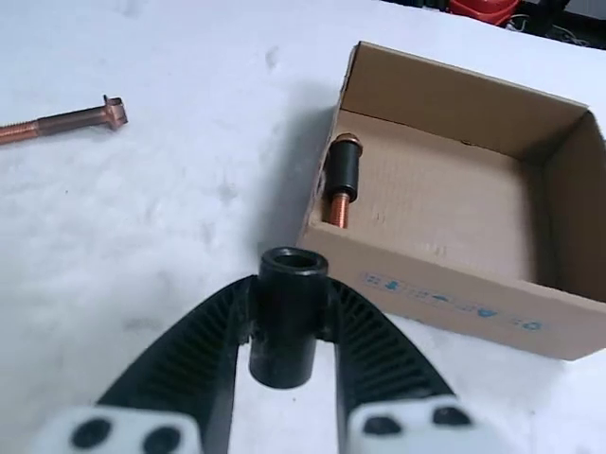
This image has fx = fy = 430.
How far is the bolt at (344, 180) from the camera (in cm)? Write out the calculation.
Real size ≈ 1.6 cm
Edges: (327, 178), (357, 182)
Size in the image = √((357 - 327)² + (182 - 178)²) = 30 px
Depth = focal length · real size / size in the image = 430 · 1.6 / 30 = 22.9 cm
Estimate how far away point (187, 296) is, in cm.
19.1
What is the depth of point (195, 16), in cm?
30.2
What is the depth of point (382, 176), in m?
0.247
